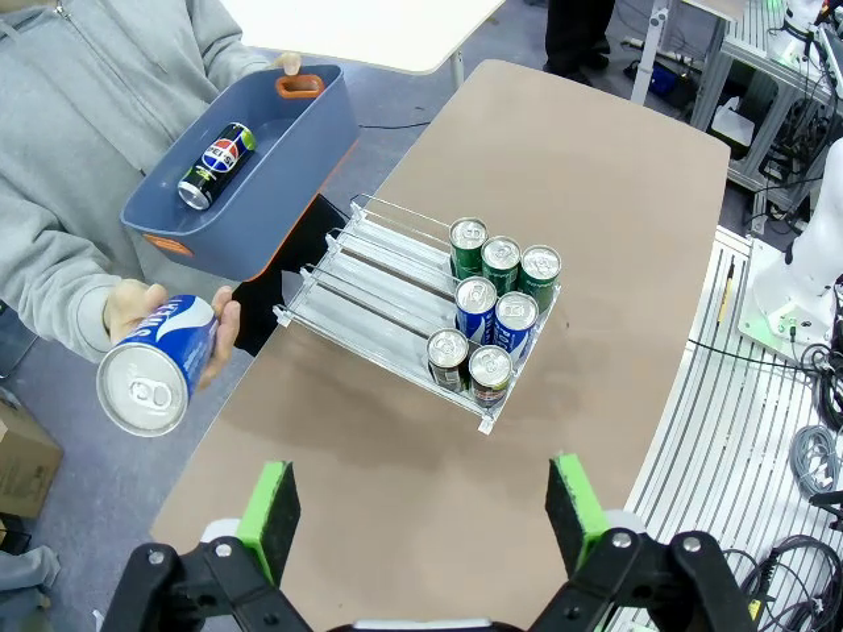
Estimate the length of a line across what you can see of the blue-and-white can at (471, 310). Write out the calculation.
Real size ≈ 4.3 cm
Edge pixels: (457, 310), (493, 310)
Size in the image = 493 - 457 = 36 px
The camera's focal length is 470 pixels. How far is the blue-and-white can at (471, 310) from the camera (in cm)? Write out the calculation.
Distance from the camera = focal length × real size / size in the image = 470 × 4.3 / 36 = 56.1 cm
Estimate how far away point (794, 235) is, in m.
1.66
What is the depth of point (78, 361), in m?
1.79
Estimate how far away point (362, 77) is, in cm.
234.6
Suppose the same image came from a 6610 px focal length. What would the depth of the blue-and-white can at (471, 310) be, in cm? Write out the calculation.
Distance from the camera = focal length × real size / size in the image = 6610 × 4.3 / 36 = 789.5 cm
